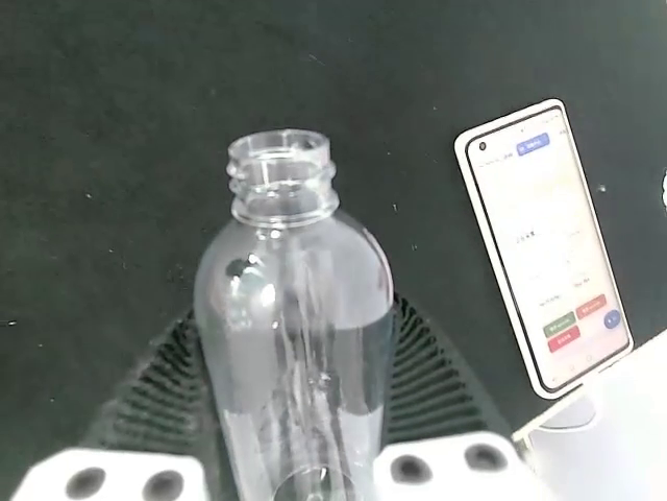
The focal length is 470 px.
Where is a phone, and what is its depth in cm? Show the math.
Location: (519, 164)
Edge pixels: (505, 116), (587, 374)
Size in the image = √((587 − 505)² + (374 − 116)²) = 271 px
Physical size ≈ 16.2 cm
Depth = focal length × physical size ÷ size in the image = 470 × 16.2 ÷ 271 = 28.1 cm
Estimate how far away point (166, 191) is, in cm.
21.6
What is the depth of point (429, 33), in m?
0.25
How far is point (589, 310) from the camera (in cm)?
28.6
